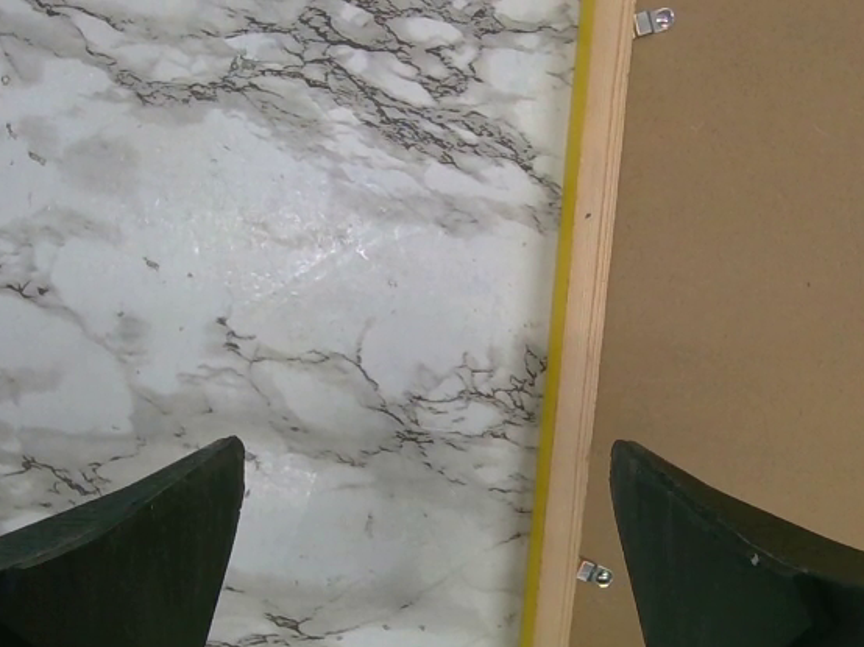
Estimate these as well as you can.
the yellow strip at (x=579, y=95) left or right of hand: right
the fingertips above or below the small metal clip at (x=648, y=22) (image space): below
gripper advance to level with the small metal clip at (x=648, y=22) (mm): 161
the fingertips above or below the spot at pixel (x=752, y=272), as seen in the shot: below
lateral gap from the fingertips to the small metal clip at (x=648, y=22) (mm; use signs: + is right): 78
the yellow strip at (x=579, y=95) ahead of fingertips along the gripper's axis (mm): 143
